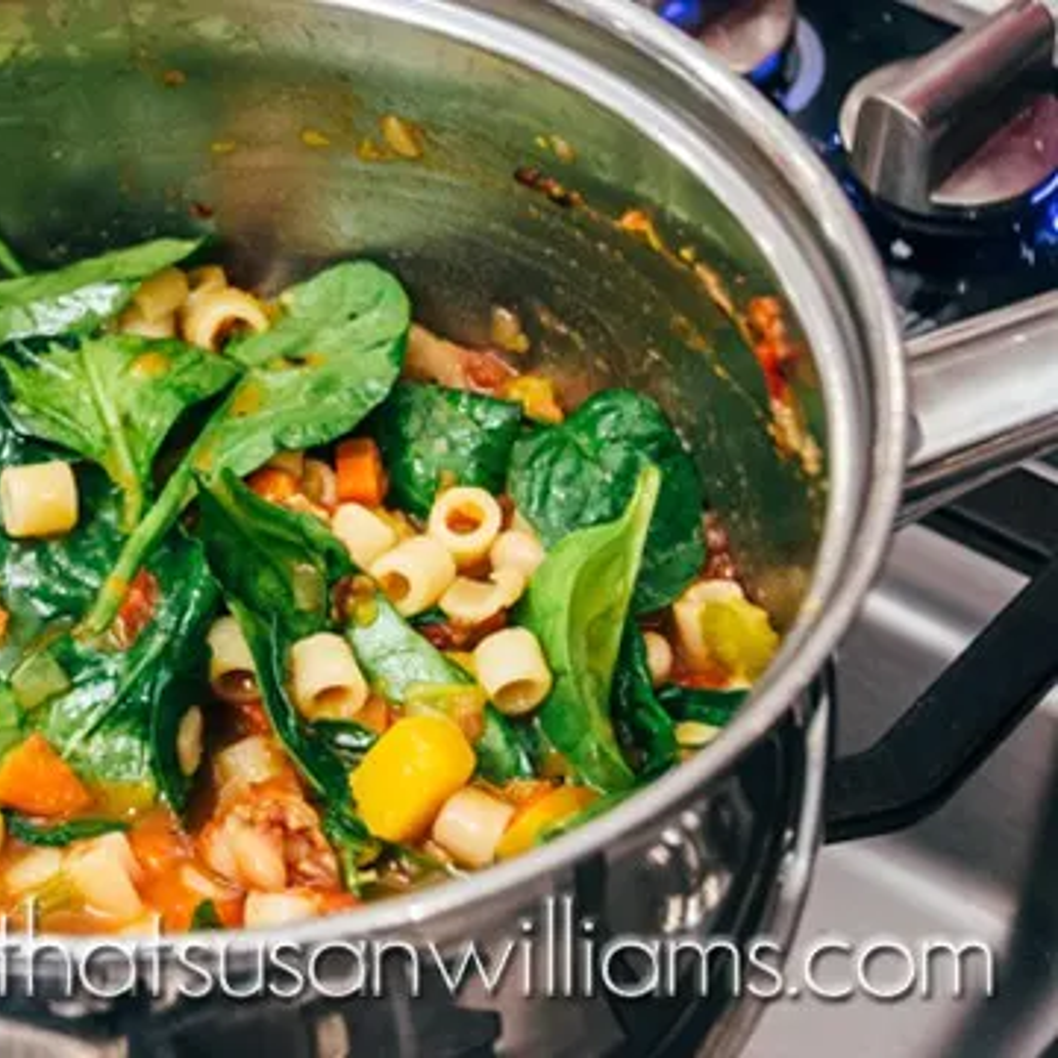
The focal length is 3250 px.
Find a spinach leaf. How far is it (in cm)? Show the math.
Position in the image: (280, 618)
Edge pixels: (239, 480), (357, 877)
Apparent size = sqrt((357 - 239)**2 + (877 - 480)**2) = 414 px
Actual size ~ 6.1 cm
Depth = focal length * actual size / apparent size = 3250 * 6.1 / 414 = 47.9 cm
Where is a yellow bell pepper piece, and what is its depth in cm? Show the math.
Position in the image: (412, 774)
Edge pixels: (368, 827), (456, 724)
Apparent size = sqrt((456 - 368)**2 + (827 - 724)**2) = 135 px
Actual size ~ 1.9 cm
Depth = focal length * actual size / apparent size = 3250 * 1.9 / 135 = 45.7 cm
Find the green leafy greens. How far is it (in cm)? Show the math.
Position in the image: (283, 398)
Edge pixels: (83, 627), (395, 277)
Apparent size = sqrt((395 - 83)**2 + (627 - 277)**2) = 469 px
Actual size ~ 7.3 cm
Depth = focal length * actual size / apparent size = 3250 * 7.3 / 469 = 50.6 cm
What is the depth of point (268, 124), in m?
0.51
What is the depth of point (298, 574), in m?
0.48
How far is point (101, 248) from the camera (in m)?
0.53
